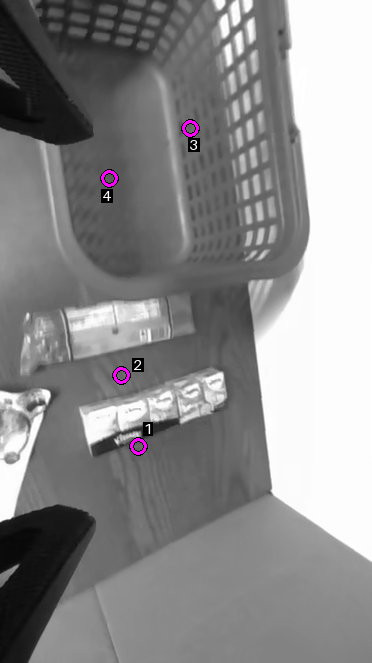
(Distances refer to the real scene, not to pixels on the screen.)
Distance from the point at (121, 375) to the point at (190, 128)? The distance is about 0.434 m.
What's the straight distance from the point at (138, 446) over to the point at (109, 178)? It's about 0.473 m.
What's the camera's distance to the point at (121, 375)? It's about 0.600 m away.
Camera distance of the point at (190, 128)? Somewhere near 0.548 m.
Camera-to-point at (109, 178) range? Close to 0.549 m.
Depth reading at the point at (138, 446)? Its depth is about 0.622 m.
